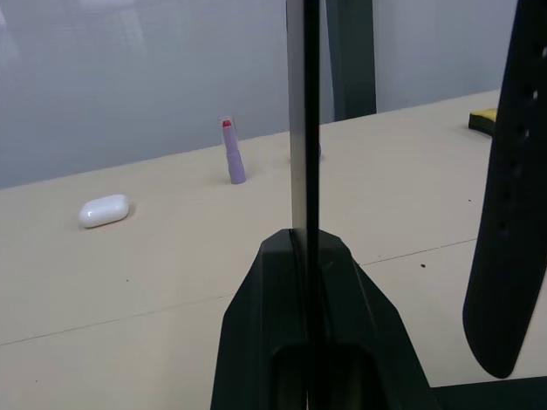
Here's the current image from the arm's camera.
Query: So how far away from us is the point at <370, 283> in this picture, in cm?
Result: Around 7 centimetres.
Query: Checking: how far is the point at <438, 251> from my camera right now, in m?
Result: Close to 0.24 metres.
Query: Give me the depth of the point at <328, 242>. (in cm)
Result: Estimated at 8 centimetres.
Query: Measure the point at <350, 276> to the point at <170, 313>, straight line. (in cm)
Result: Close to 19 centimetres.
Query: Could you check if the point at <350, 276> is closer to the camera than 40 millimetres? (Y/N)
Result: N
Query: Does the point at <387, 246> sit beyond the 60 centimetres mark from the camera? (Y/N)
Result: N
